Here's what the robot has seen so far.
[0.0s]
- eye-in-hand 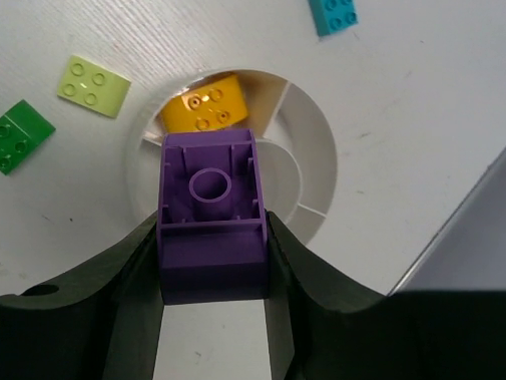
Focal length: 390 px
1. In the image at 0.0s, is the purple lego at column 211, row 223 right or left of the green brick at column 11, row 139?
right
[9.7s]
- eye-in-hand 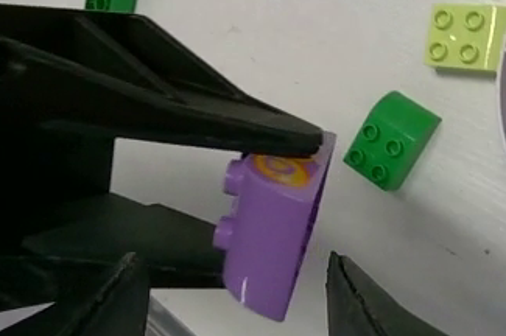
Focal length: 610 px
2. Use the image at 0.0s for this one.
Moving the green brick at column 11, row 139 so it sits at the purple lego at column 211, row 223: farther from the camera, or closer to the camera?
closer
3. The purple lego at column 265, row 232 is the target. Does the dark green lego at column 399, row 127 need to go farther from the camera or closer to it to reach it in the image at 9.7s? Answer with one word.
closer
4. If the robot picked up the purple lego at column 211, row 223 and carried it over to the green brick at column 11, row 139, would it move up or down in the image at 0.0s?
up
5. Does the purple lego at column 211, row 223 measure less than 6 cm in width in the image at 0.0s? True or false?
true
